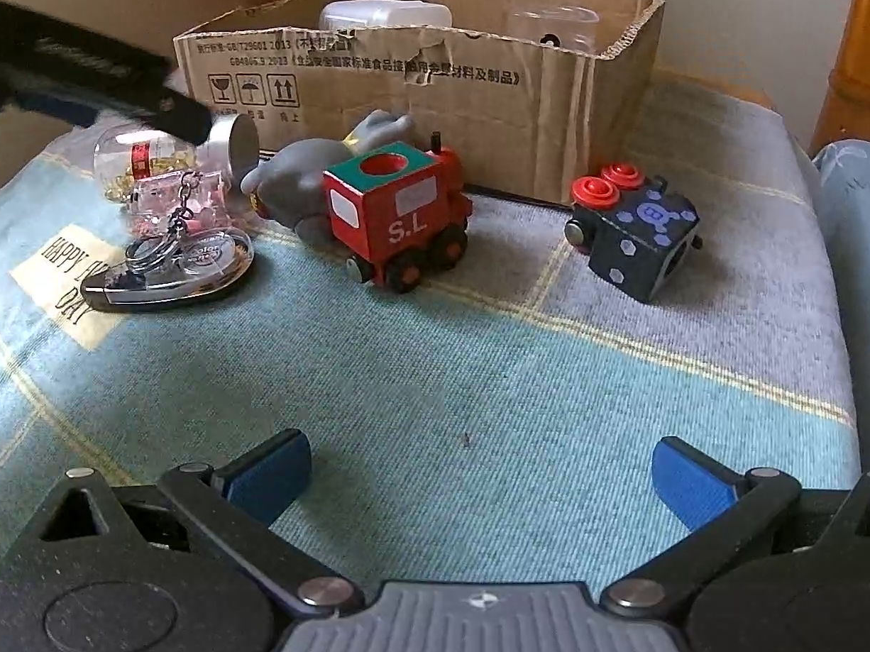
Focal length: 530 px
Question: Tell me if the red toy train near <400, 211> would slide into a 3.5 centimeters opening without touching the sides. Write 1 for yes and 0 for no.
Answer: 0

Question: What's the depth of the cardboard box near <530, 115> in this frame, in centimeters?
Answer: ~21.2 centimeters

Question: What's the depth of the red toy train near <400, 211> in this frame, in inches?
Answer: ~7.1 inches

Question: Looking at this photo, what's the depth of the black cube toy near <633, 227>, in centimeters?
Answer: ~19.3 centimeters

